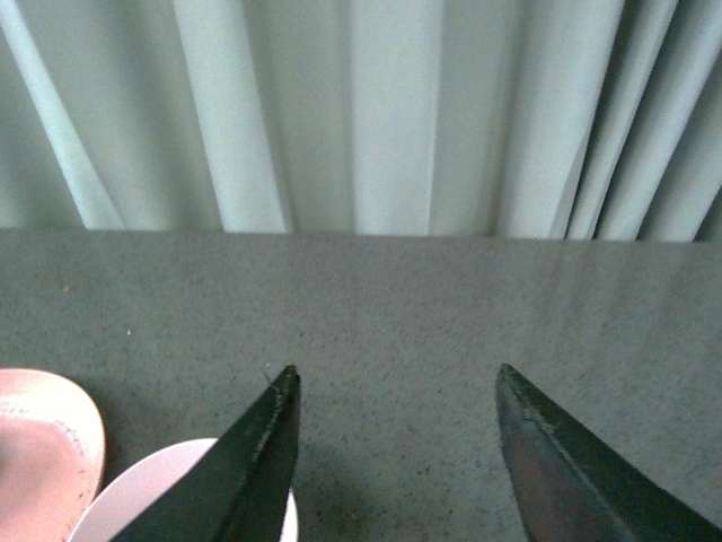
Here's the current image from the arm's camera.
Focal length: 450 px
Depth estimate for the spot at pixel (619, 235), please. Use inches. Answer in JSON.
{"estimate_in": 21.0}

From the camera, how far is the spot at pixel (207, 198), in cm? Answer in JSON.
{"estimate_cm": 57.8}

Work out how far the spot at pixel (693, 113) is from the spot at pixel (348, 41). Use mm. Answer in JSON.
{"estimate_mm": 347}

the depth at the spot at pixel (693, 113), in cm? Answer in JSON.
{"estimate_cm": 44.0}

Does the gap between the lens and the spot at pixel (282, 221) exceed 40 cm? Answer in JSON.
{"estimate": true}

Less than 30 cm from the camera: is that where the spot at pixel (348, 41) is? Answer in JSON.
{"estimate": false}

